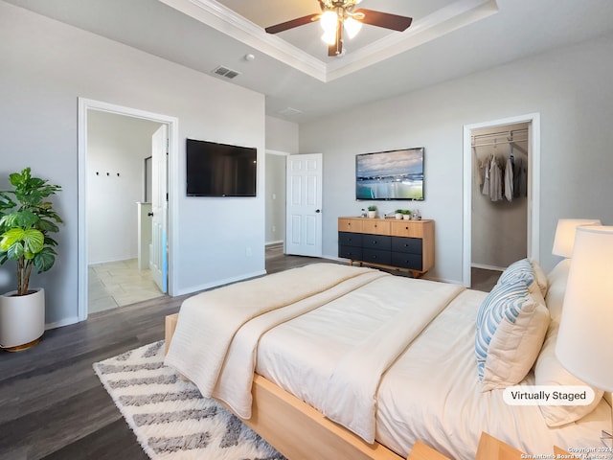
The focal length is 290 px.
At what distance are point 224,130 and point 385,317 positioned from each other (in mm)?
3343

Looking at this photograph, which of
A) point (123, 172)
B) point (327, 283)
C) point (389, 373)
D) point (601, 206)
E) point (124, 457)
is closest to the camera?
point (389, 373)

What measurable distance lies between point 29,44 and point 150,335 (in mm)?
2695

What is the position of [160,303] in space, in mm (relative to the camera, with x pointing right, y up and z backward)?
(-1648, -827, -3271)

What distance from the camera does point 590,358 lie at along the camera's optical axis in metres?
0.55

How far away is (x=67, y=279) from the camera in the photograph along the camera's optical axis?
2.73 meters

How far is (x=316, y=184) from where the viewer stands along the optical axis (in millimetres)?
5672

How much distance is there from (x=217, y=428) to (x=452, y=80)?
4.55 metres

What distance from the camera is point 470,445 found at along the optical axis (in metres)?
0.83

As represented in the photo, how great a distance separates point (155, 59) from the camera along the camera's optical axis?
321cm

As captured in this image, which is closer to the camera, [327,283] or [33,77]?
[327,283]

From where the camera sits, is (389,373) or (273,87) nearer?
(389,373)

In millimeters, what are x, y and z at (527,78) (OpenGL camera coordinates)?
(2524, 1735, -3314)

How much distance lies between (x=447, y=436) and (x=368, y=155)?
447 cm

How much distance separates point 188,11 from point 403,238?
3.54 metres

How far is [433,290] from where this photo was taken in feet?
6.21

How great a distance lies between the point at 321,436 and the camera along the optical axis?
3.61 ft

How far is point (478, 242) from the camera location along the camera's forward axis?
16.6 feet

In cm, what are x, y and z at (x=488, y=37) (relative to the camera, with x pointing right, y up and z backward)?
(180, 191, -288)

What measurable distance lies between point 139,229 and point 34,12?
3.07m

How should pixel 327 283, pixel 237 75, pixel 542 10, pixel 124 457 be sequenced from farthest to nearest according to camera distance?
pixel 237 75
pixel 542 10
pixel 327 283
pixel 124 457

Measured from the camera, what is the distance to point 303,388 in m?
1.18

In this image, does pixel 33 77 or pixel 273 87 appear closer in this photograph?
pixel 33 77
